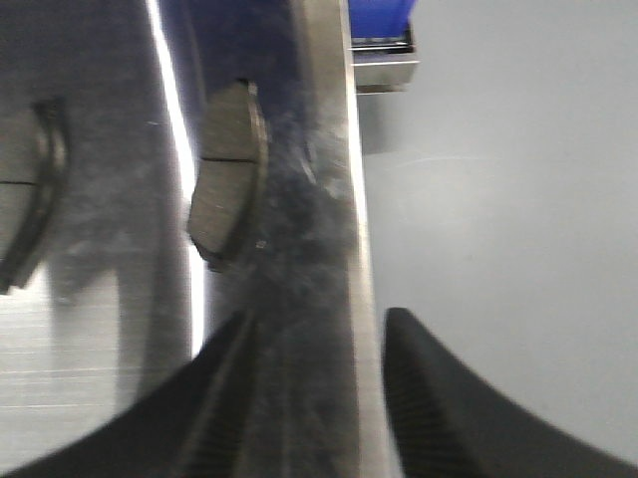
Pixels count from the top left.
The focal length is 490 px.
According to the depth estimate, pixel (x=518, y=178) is 1017mm from the camera.
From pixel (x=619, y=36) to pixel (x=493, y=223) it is 526mm.
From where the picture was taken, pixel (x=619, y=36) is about 1089mm away.
